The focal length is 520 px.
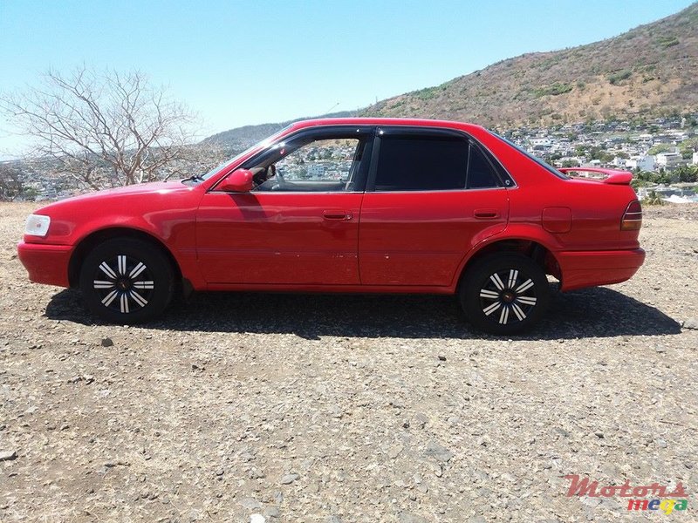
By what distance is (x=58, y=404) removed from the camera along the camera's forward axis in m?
3.02

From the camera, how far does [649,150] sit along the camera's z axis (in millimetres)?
26125

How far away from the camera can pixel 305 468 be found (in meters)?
2.50

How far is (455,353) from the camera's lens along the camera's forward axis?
383cm

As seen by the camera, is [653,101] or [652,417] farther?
[653,101]

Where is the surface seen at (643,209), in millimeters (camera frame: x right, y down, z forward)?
(6184, -1090, 10922)

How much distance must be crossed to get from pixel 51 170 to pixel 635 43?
253 ft

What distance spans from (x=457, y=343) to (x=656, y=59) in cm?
6978

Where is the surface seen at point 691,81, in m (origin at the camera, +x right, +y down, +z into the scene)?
(33.29, -17.52, 50.56)

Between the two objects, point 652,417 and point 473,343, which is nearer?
point 652,417

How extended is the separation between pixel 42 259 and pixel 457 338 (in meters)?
3.35

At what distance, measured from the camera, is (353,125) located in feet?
13.8

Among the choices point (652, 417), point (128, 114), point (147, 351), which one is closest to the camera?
point (652, 417)

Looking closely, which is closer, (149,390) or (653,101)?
(149,390)

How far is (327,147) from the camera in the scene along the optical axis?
4.29 meters

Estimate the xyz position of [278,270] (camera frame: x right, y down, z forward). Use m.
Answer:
(-0.55, 0.07, 4.08)

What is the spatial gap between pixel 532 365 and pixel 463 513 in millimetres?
1690

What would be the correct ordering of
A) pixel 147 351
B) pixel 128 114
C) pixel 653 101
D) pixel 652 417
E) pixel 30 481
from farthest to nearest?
pixel 653 101 → pixel 128 114 → pixel 147 351 → pixel 652 417 → pixel 30 481

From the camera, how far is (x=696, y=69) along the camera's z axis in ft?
172

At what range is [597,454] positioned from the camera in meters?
2.64

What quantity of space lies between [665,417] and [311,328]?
249cm

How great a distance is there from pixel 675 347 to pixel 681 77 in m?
60.3

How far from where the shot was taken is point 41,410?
9.68 ft
